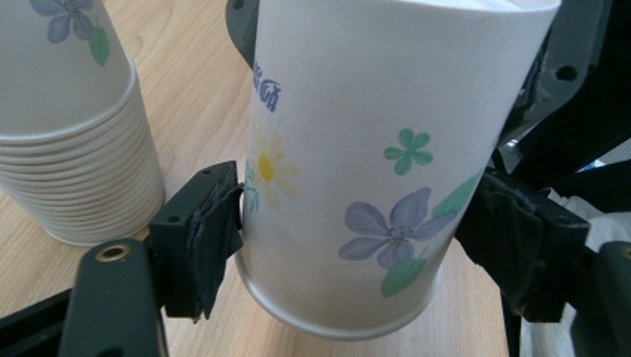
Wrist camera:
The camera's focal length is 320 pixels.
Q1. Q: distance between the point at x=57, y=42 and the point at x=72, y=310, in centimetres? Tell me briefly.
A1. A string stretched from the point at x=57, y=42 to the point at x=72, y=310 would measure 9.6 cm.

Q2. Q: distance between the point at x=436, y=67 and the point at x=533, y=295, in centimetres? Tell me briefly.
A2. A string stretched from the point at x=436, y=67 to the point at x=533, y=295 would measure 6.0 cm.

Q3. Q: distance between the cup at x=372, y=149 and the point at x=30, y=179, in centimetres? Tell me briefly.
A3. A string stretched from the cup at x=372, y=149 to the point at x=30, y=179 would measure 15.1 cm.

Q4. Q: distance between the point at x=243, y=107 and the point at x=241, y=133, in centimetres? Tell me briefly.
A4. A string stretched from the point at x=243, y=107 to the point at x=241, y=133 would measure 3.0 cm.

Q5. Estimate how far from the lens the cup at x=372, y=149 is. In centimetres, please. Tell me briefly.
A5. The cup at x=372, y=149 lies at roughly 5.9 cm from the camera.

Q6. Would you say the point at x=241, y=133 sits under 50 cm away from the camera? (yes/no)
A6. Yes

